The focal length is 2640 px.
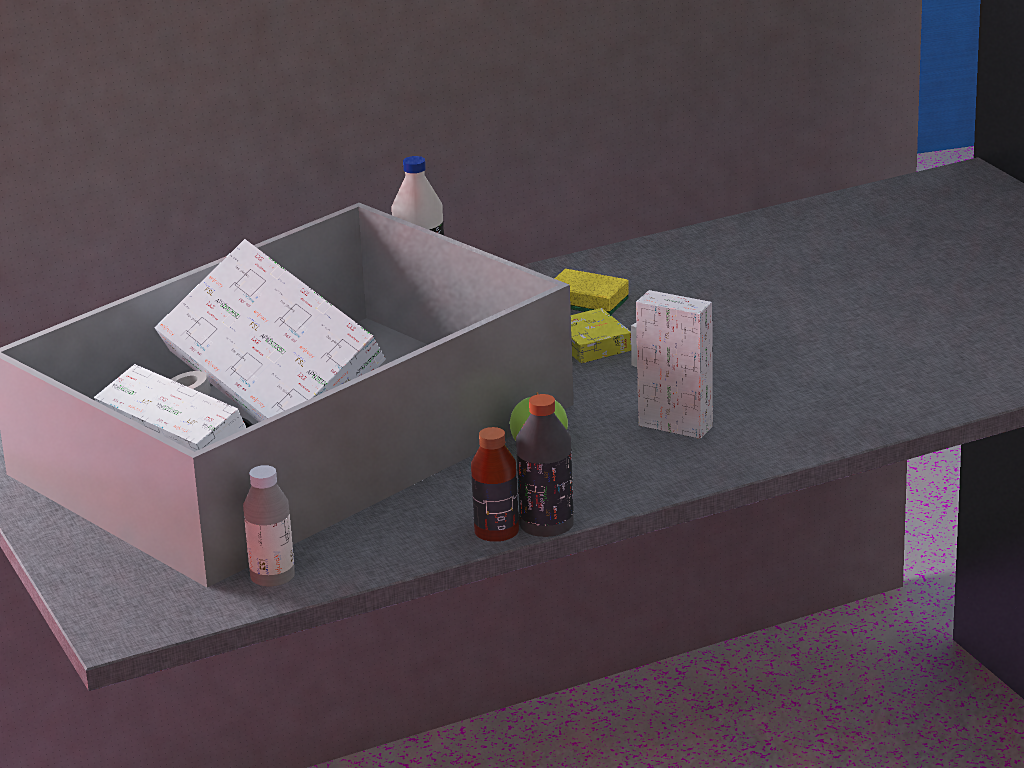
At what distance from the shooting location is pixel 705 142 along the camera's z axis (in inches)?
160.42

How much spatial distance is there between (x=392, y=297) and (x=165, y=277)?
38.1cm

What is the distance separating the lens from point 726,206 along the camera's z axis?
414.1cm

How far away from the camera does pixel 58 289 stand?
369.7cm

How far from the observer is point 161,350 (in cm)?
339.2

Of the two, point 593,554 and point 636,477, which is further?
point 593,554

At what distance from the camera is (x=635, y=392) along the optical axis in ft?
11.21

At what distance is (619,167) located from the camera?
4.02m

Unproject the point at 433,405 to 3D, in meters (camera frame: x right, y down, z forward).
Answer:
(-0.095, 0.026, 3.205)

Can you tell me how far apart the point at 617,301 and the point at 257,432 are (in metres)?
0.78

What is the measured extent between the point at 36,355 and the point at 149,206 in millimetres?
510

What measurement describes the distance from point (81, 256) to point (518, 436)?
2.961ft

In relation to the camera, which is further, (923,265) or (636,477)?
(923,265)

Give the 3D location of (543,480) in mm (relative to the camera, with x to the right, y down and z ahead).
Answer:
(37, 112, 3064)

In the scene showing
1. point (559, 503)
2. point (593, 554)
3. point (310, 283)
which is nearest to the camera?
point (559, 503)

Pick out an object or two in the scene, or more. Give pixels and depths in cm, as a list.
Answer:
- box (674, 364): 326.7 cm

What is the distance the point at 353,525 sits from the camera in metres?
3.14

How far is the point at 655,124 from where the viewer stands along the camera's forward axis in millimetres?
4021
